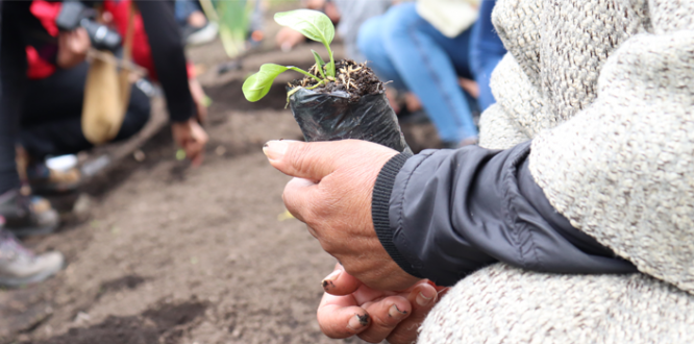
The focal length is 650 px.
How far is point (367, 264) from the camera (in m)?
0.530
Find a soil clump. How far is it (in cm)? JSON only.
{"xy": [345, 80], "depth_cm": 54.5}
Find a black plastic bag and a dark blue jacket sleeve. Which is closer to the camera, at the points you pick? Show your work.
Black plastic bag: pixel (347, 118), depth ~ 54.9 cm
Dark blue jacket sleeve: pixel (476, 217), depth ~ 45.3 cm
Compare the depths: 45.3 < 54.9
Answer: dark blue jacket sleeve
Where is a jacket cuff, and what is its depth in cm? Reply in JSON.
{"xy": [385, 209], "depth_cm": 48.7}
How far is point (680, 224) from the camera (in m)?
0.392
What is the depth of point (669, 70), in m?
0.386
